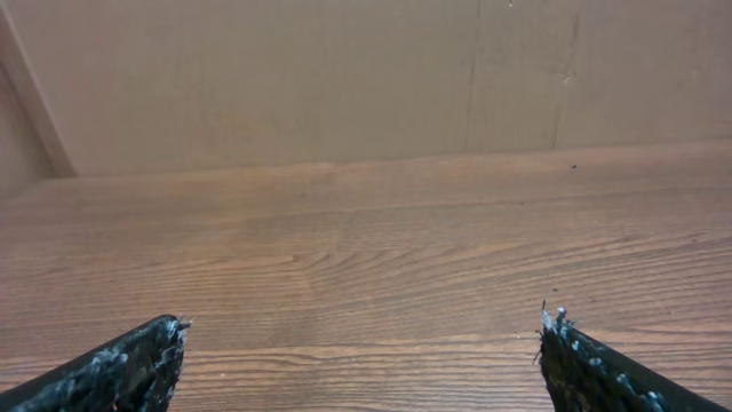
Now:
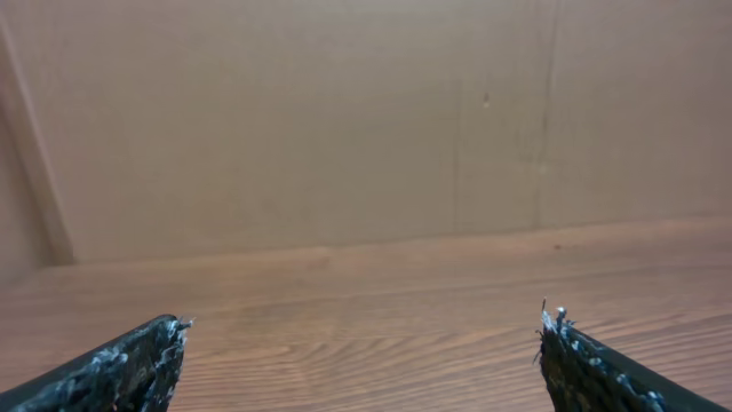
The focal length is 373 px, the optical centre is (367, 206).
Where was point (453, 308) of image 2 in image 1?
[462, 223]
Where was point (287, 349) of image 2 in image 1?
[291, 258]
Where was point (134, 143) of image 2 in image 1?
[121, 45]
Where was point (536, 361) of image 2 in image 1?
[546, 273]
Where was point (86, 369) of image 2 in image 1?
on the gripper
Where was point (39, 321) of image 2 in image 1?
[42, 229]
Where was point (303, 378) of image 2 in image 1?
[307, 285]
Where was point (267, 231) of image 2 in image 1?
[269, 145]
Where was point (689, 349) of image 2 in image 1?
[705, 266]
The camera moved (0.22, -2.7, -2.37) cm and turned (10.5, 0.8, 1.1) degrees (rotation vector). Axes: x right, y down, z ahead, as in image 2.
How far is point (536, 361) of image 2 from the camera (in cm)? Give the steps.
Same point in image 1: (546, 273)
Lens distortion: small
Corrected for the turn = (546, 273) rotated by (-10.5, -0.8, -1.1) degrees = (551, 342)
Shift in y = 342 - 361 = -19 px
Pixels from centre = 342 - 206 = 136 px
Depth = (focal length · move down - pixels from centre · move ahead) / shift = (373 · (-2.7) - 136 · (-2.37)) / (-19) = (-1007.1 - (-322.32)) / (-19) = -684.78 / (-19) = 36.0 cm
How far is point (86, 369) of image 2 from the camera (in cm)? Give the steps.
Same point in image 1: it moves with the camera, so can't triangulate
Depth by eye ≈ 6.7 cm
